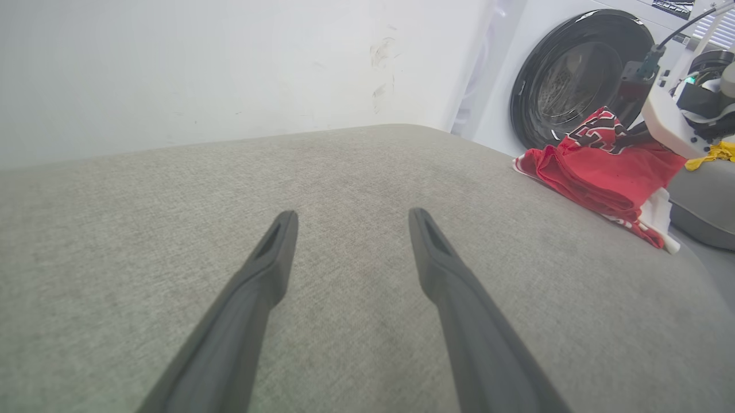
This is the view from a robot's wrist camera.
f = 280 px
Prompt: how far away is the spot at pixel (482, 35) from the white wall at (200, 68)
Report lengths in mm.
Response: 849 millimetres.

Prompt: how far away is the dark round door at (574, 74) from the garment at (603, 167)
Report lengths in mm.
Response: 682 millimetres.

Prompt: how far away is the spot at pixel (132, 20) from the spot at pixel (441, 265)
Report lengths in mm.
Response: 472 millimetres.

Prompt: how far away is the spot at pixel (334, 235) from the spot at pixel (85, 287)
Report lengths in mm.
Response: 121 millimetres.

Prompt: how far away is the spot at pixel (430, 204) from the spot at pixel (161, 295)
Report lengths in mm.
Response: 196 millimetres.

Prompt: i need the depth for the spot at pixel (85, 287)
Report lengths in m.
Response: 0.114 metres.

